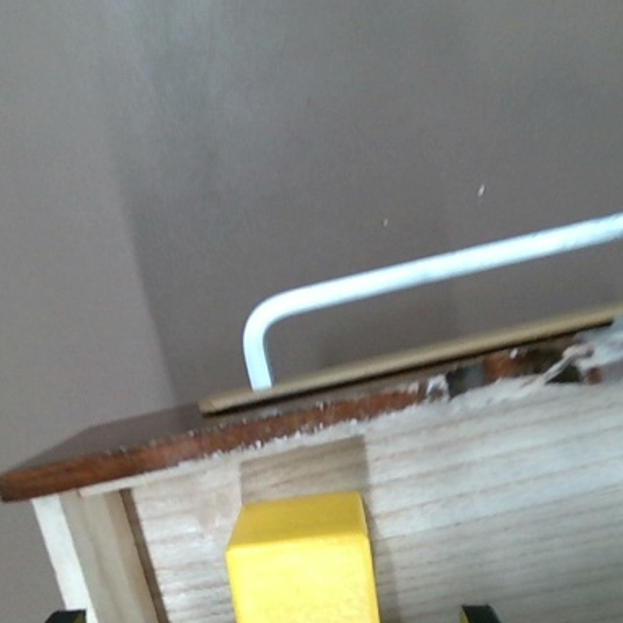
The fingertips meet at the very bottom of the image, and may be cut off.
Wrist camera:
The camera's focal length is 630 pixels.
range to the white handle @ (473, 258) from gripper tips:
13.1 cm
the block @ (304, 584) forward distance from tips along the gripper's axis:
5.0 cm
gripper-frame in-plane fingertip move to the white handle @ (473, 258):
right by 6.4 cm, up by 9.7 cm
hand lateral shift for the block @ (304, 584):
right by 0.7 cm
